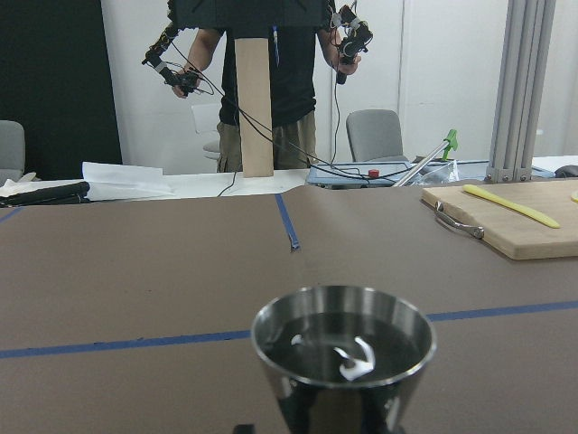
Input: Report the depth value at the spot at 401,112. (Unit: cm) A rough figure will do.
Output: 257 centimetres
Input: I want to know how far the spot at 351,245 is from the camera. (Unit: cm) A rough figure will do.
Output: 48 centimetres
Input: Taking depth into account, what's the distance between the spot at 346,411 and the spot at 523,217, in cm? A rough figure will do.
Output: 46 centimetres
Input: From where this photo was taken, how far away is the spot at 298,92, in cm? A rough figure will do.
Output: 155 centimetres
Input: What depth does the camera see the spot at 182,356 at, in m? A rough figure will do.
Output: 0.29 metres
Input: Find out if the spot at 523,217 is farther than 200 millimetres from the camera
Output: yes
